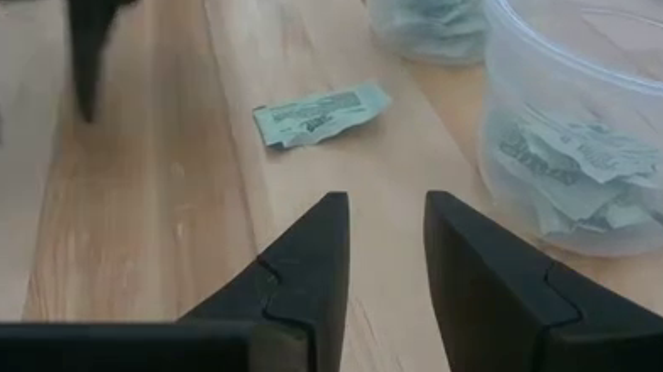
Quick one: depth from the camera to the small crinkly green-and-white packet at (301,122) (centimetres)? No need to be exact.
26
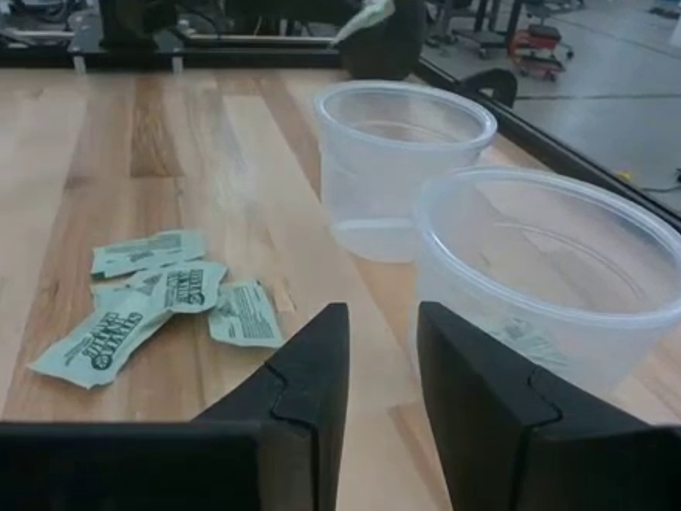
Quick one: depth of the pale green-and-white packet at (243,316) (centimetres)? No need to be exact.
26
